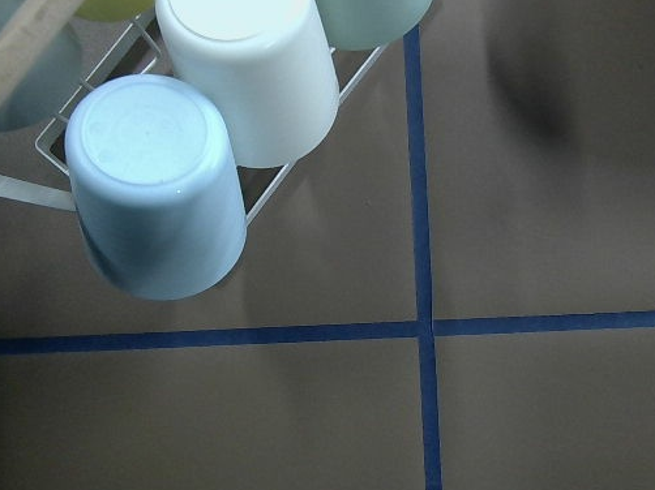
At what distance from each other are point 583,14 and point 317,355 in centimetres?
26.6

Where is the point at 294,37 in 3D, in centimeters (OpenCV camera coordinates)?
(-1.2, -7.8, 22.8)

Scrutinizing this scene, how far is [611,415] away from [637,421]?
1.6 cm

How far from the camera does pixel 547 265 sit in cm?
36.2

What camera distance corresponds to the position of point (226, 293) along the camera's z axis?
37.7cm

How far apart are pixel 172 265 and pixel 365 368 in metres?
0.16

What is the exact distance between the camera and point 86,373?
381 mm

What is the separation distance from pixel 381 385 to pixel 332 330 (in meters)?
0.04

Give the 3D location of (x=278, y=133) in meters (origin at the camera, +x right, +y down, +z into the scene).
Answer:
(-0.021, -0.048, 0.264)

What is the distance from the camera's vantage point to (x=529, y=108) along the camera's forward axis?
366 mm

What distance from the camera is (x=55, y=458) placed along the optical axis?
38.1 centimetres

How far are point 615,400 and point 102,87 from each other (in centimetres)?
32.4

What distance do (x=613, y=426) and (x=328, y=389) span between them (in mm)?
173

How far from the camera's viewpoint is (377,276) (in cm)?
37.0

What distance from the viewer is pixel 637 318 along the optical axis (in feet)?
1.17

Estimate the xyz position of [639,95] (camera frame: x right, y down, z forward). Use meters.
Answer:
(0.191, -0.092, 0.361)

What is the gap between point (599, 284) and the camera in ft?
1.18

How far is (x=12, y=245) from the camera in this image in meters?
0.39
